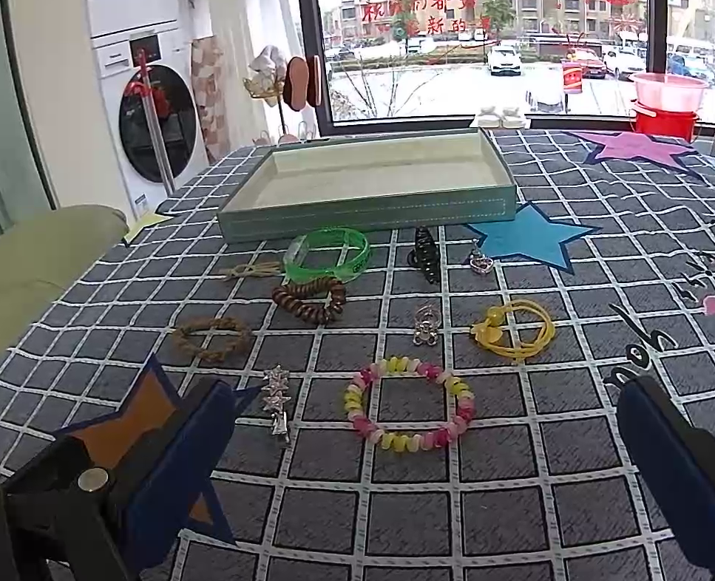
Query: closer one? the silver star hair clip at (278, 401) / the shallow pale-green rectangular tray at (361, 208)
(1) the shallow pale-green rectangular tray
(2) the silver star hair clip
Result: 2
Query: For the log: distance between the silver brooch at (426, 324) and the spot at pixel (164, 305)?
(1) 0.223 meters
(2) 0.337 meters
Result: 1
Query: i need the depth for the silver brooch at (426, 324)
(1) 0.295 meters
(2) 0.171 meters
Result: 1
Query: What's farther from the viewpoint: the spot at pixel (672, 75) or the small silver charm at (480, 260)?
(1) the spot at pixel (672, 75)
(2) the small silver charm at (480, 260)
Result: 1
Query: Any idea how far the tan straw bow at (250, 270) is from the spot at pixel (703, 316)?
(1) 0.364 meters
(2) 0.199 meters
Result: 1
